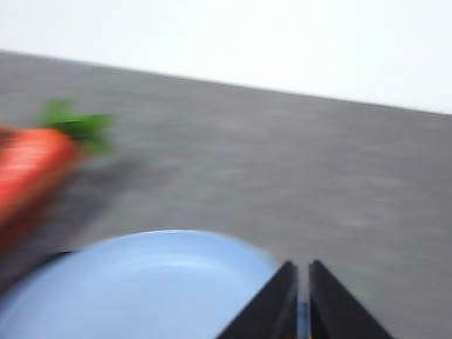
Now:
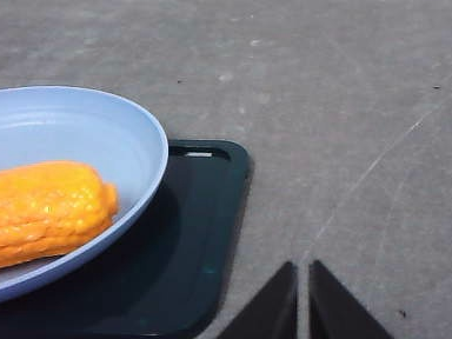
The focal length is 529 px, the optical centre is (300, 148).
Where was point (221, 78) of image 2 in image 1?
[349, 223]
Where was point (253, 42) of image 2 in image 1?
[383, 182]
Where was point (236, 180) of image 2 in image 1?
out of view
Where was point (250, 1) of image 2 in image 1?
[386, 127]
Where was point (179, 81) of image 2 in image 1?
[312, 222]
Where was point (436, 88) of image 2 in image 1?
out of view
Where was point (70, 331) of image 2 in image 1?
out of view
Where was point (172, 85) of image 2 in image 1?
[305, 225]
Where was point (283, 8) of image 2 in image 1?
[417, 140]
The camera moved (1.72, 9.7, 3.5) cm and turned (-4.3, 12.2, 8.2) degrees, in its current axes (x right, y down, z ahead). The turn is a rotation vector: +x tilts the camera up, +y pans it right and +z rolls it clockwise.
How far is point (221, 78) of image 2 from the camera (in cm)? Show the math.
Same point in image 1: (349, 223)
Lens distortion: small
Without the rotation = (349, 223) rotated by (4.3, -12.2, -8.2) degrees = (244, 183)
Shift in y = 183 - 78 = 105 px
Pixels from centre = 183 - 148 = 35 px
Depth = (focal length * move down - pixels from centre * move ahead) / shift = (529 * 9.7 - 35 * 3.5) / 105 = (5131.3 - 122.5) / 105 = 5008.8 / 105 = 47.7 cm
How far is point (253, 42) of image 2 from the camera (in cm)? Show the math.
Same point in image 1: (383, 182)
Lens distortion: small
Without the rotation = (383, 182) rotated by (4.3, -12.2, -8.2) degrees = (271, 138)
Shift in y = 138 - 42 = 96 px
Pixels from centre = 138 - 148 = -10 px
Depth = (focal length * move down - pixels from centre * move ahead) / shift = (529 * 9.7 - (-10) * 3.5) / 96 = (5131.3 - (-35)) / 96 = 5166.3 / 96 = 53.8 cm
